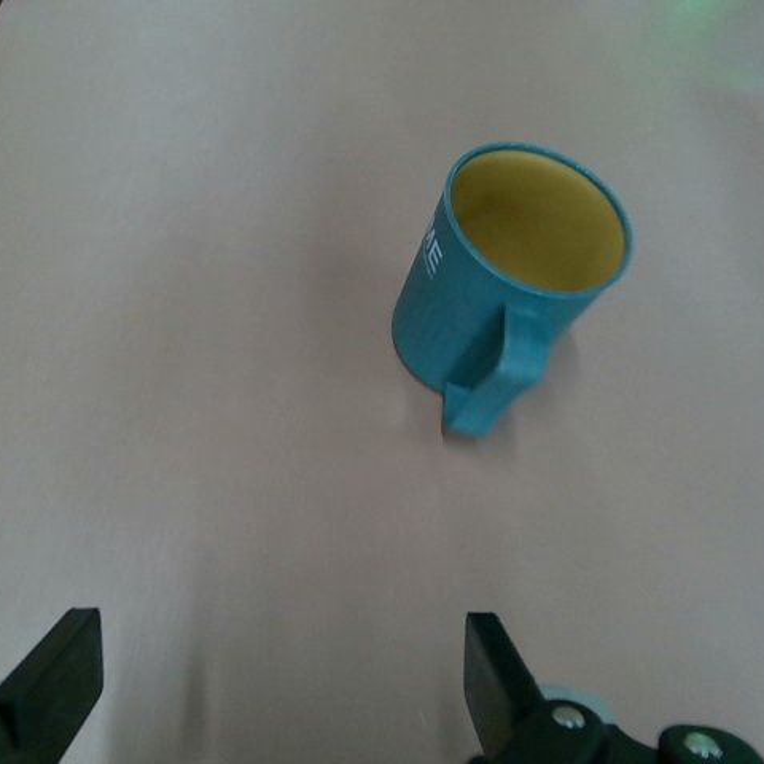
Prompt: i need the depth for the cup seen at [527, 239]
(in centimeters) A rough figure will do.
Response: 30 cm.

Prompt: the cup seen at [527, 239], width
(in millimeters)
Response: 69 mm.

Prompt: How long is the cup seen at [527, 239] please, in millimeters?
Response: 117 mm.

